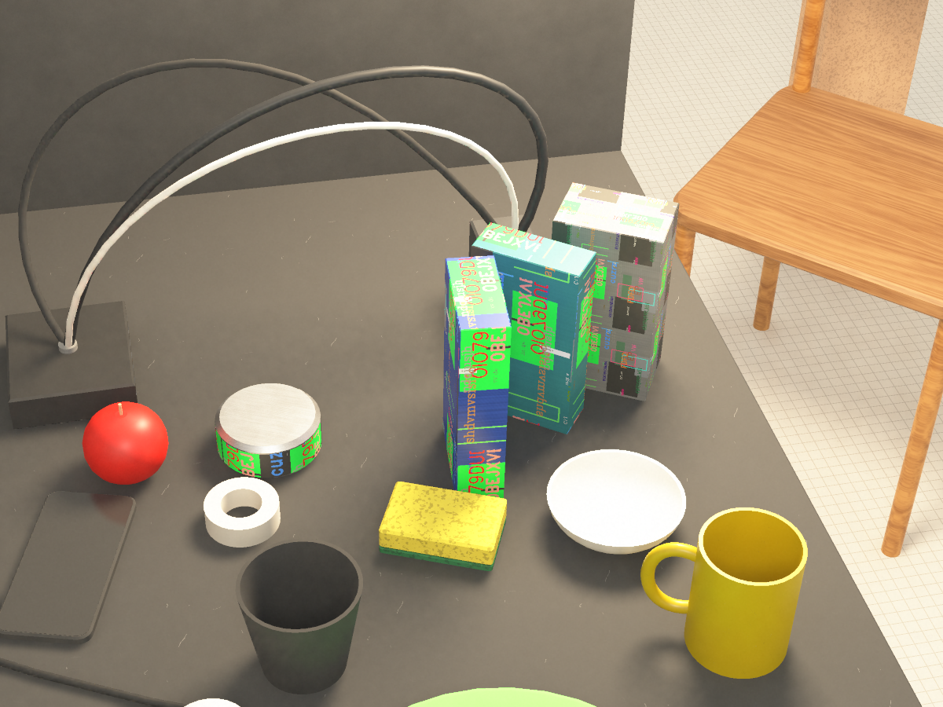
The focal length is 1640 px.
Query: Quick check: how far is the can near (268, 430) from the cup near (301, 601), in m? Just the number.
Result: 0.2
Query: depth of the box near (475, 375)
Report lengths in m. Just the number.
Result: 1.2
Query: 3 meters — is the phone near (67, 568) closer than that to the camera?
Result: yes
Query: Tell me whether point (103, 208) is closer to the camera than point (245, 592).
Result: no
Query: How far does the camera sit from the can near (268, 430), in m? Just the number.
Result: 1.3
Query: I need to know: is point (904, 74) nearer the camera than the cup near (301, 601) is?
Result: no
Query: Need depth of point (439, 289) from the camera. Report lengths in m. Just the number.
Result: 1.5
